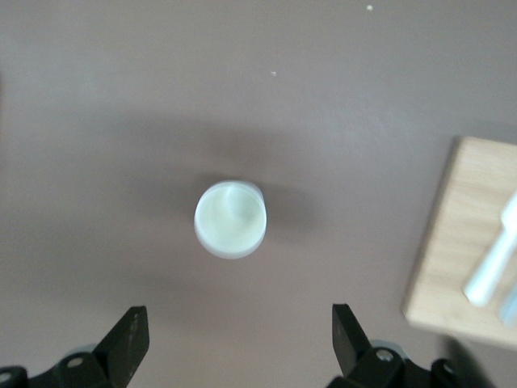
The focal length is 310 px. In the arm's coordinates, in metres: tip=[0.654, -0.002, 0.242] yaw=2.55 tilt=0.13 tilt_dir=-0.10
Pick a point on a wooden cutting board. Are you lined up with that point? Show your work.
Wooden cutting board: at (480, 181)
Where the gripper would land: (272, 208)
Error right in the picture: about 0.244 m
Error up in the picture: about 0.036 m
Picture right, in the arm's axes = (cos(yaw), sin(yaw)) = (cos(2.55), sin(2.55)) = (-0.830, 0.558)
Picture up, in the arm's axes = (-sin(yaw), cos(yaw)) = (-0.558, -0.830)
Move = error right * picture right + error up * picture up = 0.244 * (-0.830, 0.558) + 0.036 * (-0.558, -0.830) = (-0.223, 0.106) m
New position = tip + move = (0.654, -0.002) + (-0.223, 0.106) = (0.431, 0.104) m
Distance to move = sqrt((-0.223)^2 + 0.106^2) = 0.247 m
Lined up (within 0.02 m)? 0.247 >= 0.02, so no
